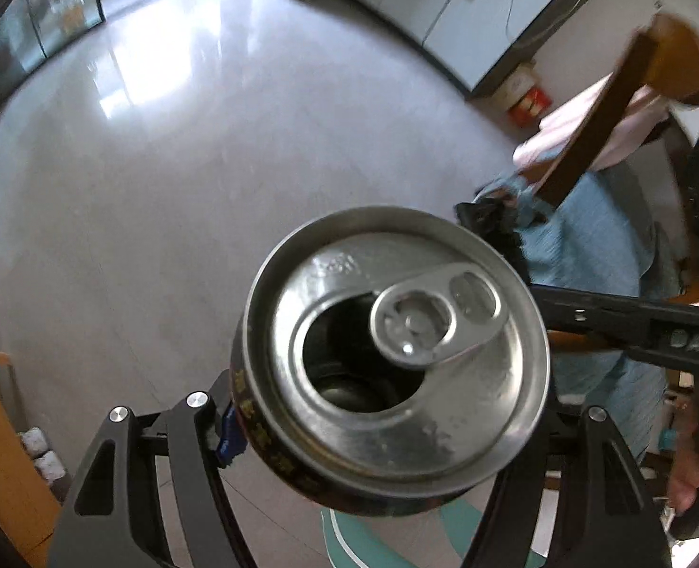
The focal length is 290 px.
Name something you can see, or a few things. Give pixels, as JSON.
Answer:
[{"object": "opened can", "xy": [395, 355]}]

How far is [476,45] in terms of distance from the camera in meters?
0.78

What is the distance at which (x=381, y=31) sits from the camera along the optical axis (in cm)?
96.7

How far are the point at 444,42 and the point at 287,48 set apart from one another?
64.1 cm

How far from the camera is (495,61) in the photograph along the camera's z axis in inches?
30.36

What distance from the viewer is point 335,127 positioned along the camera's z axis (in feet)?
2.58

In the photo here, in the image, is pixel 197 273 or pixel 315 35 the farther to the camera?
pixel 315 35

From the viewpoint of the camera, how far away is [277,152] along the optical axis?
72.5 centimetres

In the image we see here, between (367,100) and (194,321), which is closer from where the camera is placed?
(194,321)

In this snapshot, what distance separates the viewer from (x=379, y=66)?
2.945 feet

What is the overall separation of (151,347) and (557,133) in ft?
3.96

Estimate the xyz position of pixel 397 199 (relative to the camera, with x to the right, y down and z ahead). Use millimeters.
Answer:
(132, -234, 784)

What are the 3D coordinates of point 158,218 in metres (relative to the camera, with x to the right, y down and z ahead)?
(-0.483, -0.161, 0.615)

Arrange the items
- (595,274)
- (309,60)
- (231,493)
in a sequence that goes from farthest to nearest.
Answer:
(309,60), (231,493), (595,274)

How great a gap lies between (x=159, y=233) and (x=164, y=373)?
33.5 cm

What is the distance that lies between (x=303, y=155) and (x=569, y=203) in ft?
2.14

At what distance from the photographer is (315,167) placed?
0.74m

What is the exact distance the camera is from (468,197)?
856 millimetres
